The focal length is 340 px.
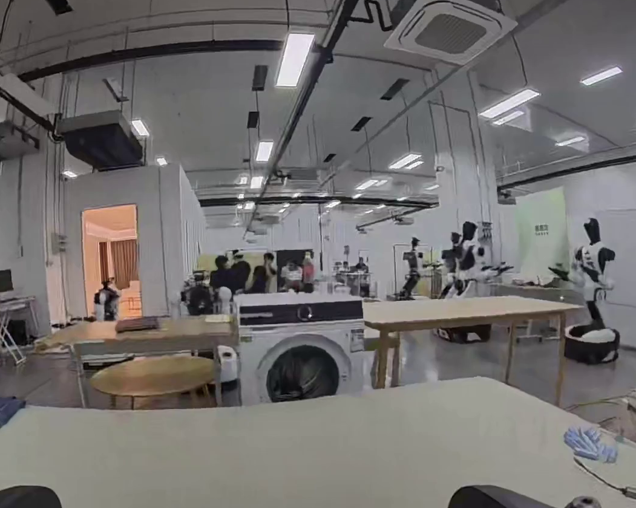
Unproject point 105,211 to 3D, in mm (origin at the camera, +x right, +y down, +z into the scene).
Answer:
(-3934, -953, 5684)

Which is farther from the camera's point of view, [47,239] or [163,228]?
[163,228]

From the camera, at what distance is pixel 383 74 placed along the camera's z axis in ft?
23.36

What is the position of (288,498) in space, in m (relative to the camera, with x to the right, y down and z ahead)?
(-0.037, 0.444, 0.523)

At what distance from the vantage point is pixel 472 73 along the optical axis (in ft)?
22.36

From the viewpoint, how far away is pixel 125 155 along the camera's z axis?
5233 mm

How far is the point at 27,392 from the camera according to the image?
2115 mm

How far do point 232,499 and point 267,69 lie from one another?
7.57m

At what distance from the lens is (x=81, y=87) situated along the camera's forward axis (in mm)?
5428

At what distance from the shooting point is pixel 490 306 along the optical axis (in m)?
2.08

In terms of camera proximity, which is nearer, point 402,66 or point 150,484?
point 150,484

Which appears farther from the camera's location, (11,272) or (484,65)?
(484,65)

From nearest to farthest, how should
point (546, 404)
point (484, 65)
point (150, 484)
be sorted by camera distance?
point (150, 484), point (546, 404), point (484, 65)

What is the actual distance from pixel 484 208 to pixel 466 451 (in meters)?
6.87

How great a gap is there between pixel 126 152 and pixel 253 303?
5092 millimetres

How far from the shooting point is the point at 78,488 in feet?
1.47

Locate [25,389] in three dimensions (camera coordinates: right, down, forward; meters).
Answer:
(-2.678, 1.158, 2.199)

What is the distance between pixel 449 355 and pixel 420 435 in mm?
3223

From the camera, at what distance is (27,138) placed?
4.07 meters

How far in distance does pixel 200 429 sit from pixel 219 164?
27.315 feet

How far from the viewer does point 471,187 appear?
21.835ft

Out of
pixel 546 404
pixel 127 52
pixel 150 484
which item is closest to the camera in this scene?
pixel 150 484

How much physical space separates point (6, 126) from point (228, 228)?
206.20 inches
